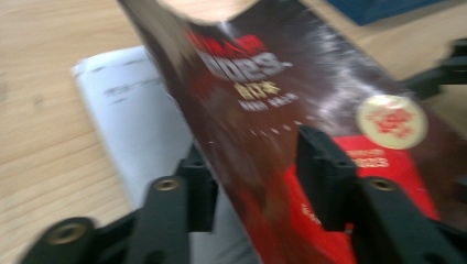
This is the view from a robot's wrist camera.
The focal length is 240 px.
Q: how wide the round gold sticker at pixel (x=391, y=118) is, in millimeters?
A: approximately 52 mm
